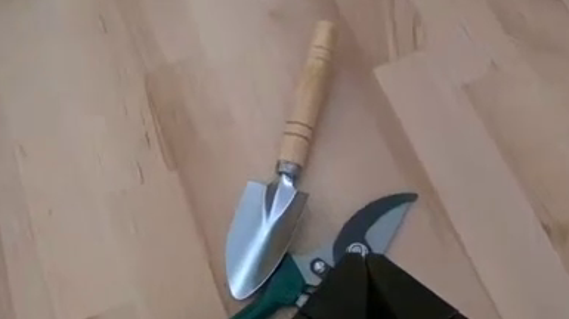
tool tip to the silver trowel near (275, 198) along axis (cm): 16.7
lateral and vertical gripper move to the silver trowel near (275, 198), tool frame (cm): left 3.8, down 4.2
